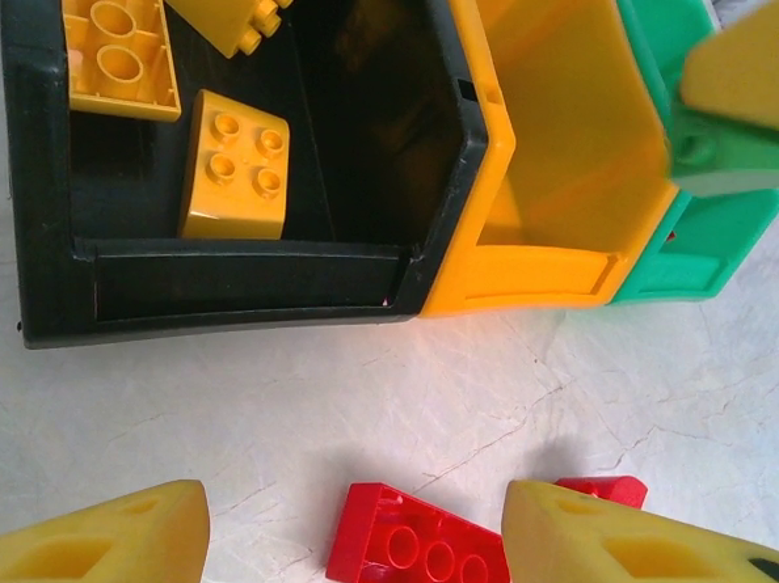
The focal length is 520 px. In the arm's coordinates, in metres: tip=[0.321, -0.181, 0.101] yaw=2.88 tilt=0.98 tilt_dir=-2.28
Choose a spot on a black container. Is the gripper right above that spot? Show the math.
Black container: at (366, 77)
Spot straight below the gripper: (209, 518)
Offset right in the picture ≈ 0.026 m
Offset up in the picture ≈ 0.149 m
Picture right, in the arm's axes = (cos(yaw), sin(yaw)) = (cos(2.88), sin(2.88)) = (-0.966, 0.259)
Picture up, in the arm's axes = (-sin(yaw), cos(yaw)) = (-0.259, -0.966)
Move = offset right × picture right + offset up × picture up = 0.026 × (-0.966, 0.259) + 0.149 × (-0.259, -0.966) = (-0.064, -0.137) m
Goal = tip + move = (0.321, -0.181) + (-0.064, -0.137) = (0.257, -0.318) m
Distance to move = √((-0.064)² + (-0.137)²) = 0.151 m
Lined up (within 0.02 m)? 0.151 ≥ 0.02, so no
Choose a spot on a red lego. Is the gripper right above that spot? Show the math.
Red lego: at (401, 549)
Spot straight below the gripper: (209, 518)
Offset right in the picture ≈ 0.058 m
Offset up in the picture ≈ -0.009 m
Picture right, in the arm's axes = (cos(yaw), sin(yaw)) = (cos(2.88), sin(2.88)) = (-0.966, 0.259)
Picture up, in the arm's axes = (-sin(yaw), cos(yaw)) = (-0.259, -0.966)
Move = offset right × picture right + offset up × picture up = 0.058 × (-0.966, 0.259) + (-0.009) × (-0.259, -0.966) = (-0.054, 0.024) m
Goal = tip + move = (0.321, -0.181) + (-0.054, 0.024) = (0.267, -0.157) m
Distance to move = √((-0.054)² + 0.024²) = 0.059 m
Lined up (within 0.02 m)? 0.059 ≥ 0.02, so no
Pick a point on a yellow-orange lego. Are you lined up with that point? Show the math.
Yellow-orange lego: at (238, 164)
Spot straight below the gripper: (209, 518)
Offset right in the picture ≈ -0.011 m, ignoring height (the point only appears right of the landing spot because of the viewpoint)
Offset up in the picture ≈ 0.110 m
Picture right, in the arm's axes = (cos(yaw), sin(yaw)) = (cos(2.88), sin(2.88)) = (-0.966, 0.259)
Picture up, in the arm's axes = (-sin(yaw), cos(yaw)) = (-0.259, -0.966)
Move = offset right × picture right + offset up × picture up = -0.011 × (-0.966, 0.259) + 0.110 × (-0.259, -0.966) = (-0.018, -0.109) m
Goal = tip + move = (0.321, -0.181) + (-0.018, -0.109) = (0.303, -0.290) m
Distance to move = √((-0.018)² + (-0.109)²) = 0.110 m
Lined up (within 0.02 m)? 0.110 ≥ 0.02, so no
